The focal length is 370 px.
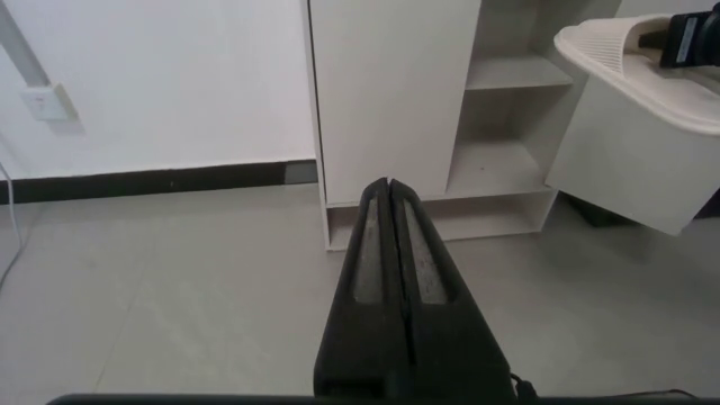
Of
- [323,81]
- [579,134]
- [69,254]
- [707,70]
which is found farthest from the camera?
[69,254]

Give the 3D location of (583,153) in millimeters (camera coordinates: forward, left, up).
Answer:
(759, -472, 114)

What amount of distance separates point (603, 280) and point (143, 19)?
1.205 metres

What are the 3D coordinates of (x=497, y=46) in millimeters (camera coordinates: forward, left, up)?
(897, -345, 400)

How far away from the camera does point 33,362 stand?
710mm

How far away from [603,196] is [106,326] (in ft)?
3.606

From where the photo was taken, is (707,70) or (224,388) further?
(224,388)

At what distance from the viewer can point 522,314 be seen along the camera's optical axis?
2.606ft

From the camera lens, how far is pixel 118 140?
0.940m

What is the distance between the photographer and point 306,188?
3.474 feet

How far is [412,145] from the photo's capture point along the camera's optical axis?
72.5 centimetres

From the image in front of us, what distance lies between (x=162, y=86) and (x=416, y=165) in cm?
63.9

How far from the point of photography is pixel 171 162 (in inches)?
39.22

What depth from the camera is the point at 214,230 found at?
954 mm

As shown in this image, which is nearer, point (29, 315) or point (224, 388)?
point (224, 388)

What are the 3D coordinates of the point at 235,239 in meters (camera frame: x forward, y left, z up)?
(0.933, 0.315, -0.080)

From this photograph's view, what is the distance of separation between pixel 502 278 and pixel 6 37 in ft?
3.965

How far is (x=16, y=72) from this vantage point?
81.4 centimetres

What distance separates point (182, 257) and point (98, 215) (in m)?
0.312

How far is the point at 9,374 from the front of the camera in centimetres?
69.7

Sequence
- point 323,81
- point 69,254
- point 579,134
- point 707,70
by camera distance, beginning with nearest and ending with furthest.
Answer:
point 707,70 → point 323,81 → point 579,134 → point 69,254

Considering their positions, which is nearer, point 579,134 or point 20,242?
point 579,134

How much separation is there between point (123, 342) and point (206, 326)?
0.543 feet
